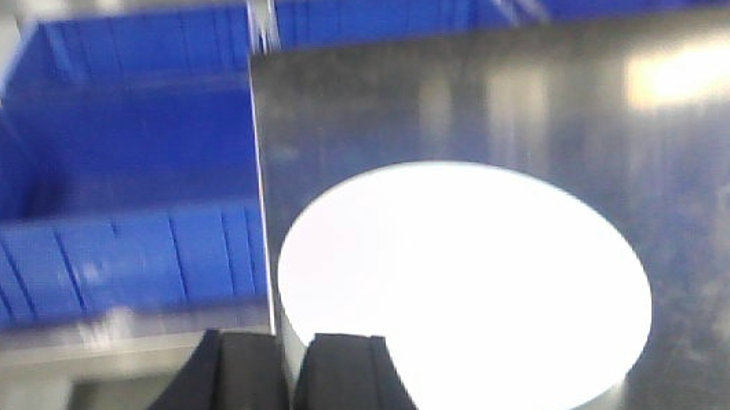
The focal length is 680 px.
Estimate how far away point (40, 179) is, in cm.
119.3
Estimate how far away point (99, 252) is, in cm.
87.0
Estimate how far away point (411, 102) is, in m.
0.516
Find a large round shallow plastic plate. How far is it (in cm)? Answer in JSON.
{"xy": [504, 295], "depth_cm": 36.3}
